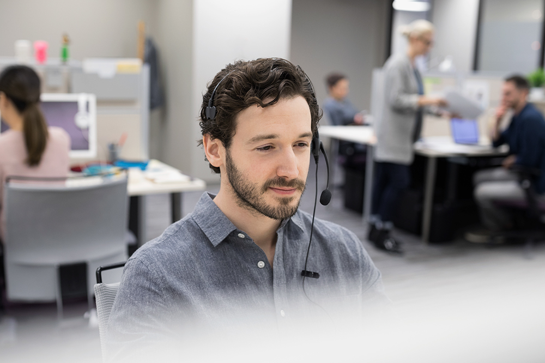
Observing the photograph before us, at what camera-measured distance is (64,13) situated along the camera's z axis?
5.71 m

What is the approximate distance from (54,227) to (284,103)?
135 centimetres

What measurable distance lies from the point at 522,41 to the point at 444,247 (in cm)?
459

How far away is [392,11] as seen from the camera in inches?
327

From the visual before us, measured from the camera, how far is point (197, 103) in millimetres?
5414

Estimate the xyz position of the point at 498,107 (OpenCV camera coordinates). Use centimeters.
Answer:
(194, -64, 493)

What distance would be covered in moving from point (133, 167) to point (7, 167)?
36.3 inches

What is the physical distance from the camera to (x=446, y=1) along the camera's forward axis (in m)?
7.31

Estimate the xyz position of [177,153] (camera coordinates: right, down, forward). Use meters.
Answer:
(-0.96, -0.28, 5.85)

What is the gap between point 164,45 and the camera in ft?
19.6

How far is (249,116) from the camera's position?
93 centimetres

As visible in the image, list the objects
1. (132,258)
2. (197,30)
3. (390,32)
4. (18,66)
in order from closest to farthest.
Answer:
(132,258) < (18,66) < (197,30) < (390,32)

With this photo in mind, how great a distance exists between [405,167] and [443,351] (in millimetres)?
3756

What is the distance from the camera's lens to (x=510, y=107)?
389 cm

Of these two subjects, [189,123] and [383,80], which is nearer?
[383,80]

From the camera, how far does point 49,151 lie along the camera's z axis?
2273 millimetres

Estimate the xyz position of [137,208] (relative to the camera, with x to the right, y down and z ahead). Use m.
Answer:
(-0.71, 0.14, 3.00)

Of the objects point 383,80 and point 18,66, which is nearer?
point 18,66

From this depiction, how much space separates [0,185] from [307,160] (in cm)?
162

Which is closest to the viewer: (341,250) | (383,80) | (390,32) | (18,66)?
(341,250)

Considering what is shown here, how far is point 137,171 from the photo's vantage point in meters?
2.98

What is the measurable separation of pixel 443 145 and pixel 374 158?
0.55 m

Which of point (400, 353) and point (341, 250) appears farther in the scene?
point (341, 250)
